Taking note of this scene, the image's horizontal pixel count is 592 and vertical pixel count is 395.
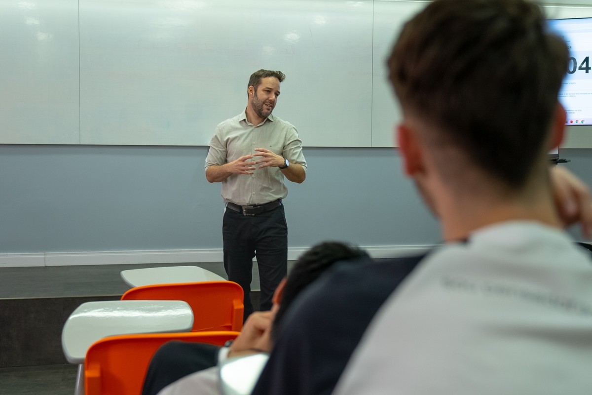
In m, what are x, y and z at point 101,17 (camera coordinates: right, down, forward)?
(-1.73, -1.61, 5.00)

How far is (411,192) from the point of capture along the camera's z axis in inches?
229

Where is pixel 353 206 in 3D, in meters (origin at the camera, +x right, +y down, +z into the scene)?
(0.58, 0.09, 5.70)

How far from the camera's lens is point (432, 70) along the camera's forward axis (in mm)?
559

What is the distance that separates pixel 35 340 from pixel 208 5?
3.24m

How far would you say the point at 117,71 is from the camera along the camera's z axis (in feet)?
16.7

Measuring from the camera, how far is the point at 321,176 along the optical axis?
5.59 meters

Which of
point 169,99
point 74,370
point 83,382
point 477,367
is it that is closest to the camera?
point 477,367

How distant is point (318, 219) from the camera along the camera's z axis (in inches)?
222

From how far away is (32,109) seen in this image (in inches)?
195

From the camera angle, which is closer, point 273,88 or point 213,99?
point 273,88

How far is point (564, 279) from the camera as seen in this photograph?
50 cm

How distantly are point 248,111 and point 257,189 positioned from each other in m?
0.54

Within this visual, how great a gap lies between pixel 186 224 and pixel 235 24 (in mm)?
1943

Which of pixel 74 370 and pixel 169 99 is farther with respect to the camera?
pixel 169 99

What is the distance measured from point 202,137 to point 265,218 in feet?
6.09

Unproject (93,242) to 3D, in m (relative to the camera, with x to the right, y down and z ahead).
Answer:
(-1.88, 0.42, 5.21)

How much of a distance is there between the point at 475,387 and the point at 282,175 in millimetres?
3336

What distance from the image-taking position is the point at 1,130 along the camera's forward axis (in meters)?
4.92

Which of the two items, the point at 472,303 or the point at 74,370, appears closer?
the point at 472,303

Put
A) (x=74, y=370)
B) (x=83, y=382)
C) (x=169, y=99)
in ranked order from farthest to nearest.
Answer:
1. (x=169, y=99)
2. (x=74, y=370)
3. (x=83, y=382)

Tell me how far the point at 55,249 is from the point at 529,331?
5.26 m

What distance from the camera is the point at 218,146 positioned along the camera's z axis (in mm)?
3795
